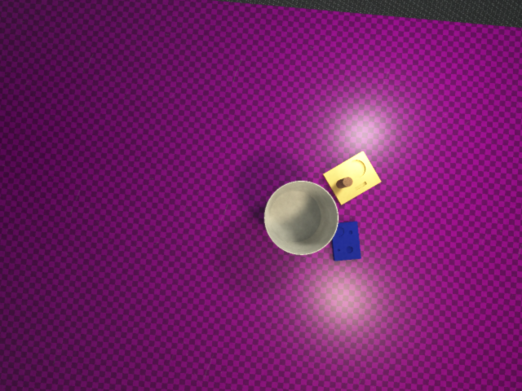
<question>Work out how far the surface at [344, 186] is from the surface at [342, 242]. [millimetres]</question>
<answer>137</answer>
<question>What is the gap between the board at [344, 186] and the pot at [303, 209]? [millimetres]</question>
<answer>43</answer>
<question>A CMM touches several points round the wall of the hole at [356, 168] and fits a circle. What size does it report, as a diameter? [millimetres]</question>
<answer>43</answer>
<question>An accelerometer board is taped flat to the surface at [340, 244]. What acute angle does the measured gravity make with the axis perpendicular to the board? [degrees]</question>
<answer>1</answer>
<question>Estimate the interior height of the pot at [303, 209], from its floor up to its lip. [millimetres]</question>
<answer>124</answer>
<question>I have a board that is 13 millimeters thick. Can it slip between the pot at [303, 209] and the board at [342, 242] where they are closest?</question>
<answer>yep</answer>
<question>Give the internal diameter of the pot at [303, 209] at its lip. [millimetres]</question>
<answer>148</answer>
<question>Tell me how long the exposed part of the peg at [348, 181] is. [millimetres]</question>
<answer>69</answer>
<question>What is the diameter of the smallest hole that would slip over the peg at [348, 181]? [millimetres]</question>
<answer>22</answer>
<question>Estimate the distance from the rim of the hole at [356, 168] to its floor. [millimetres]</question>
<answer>7</answer>
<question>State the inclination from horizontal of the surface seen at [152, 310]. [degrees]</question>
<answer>0</answer>
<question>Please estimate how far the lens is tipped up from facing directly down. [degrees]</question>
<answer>2</answer>
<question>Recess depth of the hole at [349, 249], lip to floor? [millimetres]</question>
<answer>6</answer>
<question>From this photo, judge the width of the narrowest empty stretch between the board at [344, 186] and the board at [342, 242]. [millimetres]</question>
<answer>42</answer>
